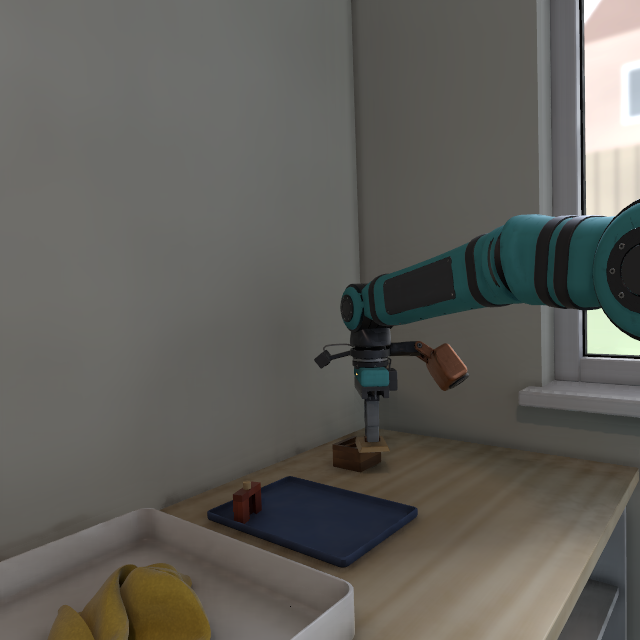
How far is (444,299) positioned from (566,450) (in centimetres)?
56.6

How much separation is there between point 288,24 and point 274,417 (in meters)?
0.81

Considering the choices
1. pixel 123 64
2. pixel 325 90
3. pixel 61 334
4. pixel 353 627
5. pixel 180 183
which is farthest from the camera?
pixel 325 90

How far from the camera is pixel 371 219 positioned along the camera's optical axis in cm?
130.7

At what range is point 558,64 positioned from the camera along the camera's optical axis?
1.11 m

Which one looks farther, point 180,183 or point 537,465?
point 537,465

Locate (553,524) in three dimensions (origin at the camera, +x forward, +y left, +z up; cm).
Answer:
(76.0, -32.8, -28.7)

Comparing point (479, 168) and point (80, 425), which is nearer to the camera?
point (80, 425)

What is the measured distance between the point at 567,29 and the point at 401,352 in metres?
0.75

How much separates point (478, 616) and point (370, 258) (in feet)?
2.91

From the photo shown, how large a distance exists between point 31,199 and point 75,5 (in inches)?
11.46

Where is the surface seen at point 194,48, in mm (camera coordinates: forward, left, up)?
(933, 216, 468)

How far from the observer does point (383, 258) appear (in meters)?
1.29

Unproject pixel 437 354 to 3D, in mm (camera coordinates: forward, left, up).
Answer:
(914, -198, -58)

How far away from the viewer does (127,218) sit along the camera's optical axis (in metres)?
0.83

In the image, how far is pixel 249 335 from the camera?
3.414ft

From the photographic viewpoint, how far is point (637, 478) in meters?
0.96

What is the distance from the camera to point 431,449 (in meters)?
1.13

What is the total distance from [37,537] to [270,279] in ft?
1.93

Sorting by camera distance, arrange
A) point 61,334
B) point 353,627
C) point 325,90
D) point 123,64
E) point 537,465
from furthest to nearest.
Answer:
point 325,90
point 537,465
point 123,64
point 61,334
point 353,627

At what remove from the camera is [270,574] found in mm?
603

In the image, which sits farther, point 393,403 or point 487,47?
point 393,403

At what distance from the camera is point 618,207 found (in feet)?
8.30
